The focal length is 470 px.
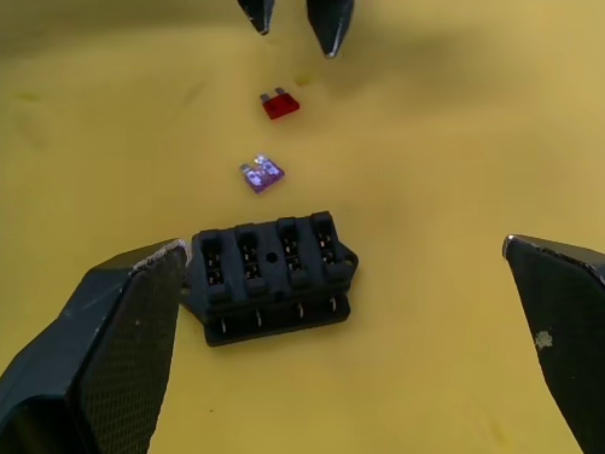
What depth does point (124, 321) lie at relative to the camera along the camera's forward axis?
0.230 ft

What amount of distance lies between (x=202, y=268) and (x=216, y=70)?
0.452 ft

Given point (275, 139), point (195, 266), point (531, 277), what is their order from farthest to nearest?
point (275, 139) → point (195, 266) → point (531, 277)

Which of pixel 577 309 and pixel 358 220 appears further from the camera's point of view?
pixel 358 220

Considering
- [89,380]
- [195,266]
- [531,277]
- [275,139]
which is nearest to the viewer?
[89,380]

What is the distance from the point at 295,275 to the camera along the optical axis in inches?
7.53

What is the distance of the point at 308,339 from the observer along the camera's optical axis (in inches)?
8.29

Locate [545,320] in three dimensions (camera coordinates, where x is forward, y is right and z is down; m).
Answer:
(0.090, 0.046, 0.018)

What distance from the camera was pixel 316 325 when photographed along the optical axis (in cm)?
20.8

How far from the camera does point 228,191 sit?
0.789 ft

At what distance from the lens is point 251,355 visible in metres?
0.204

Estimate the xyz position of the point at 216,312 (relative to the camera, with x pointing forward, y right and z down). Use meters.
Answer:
(0.191, -0.034, 0.034)

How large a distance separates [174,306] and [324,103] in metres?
0.203

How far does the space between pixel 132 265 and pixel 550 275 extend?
0.245 feet

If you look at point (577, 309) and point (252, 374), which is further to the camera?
point (252, 374)

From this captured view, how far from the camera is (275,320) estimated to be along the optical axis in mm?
203

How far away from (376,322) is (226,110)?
5.56 inches

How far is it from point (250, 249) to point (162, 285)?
4.46 inches

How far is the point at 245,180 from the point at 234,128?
0.113 ft

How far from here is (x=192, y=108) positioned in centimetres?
26.2

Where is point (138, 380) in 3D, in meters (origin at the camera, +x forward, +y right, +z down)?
(0.075, -0.026, 0.024)

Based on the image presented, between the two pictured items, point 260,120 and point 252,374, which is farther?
point 260,120

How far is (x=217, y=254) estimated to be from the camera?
0.651 feet
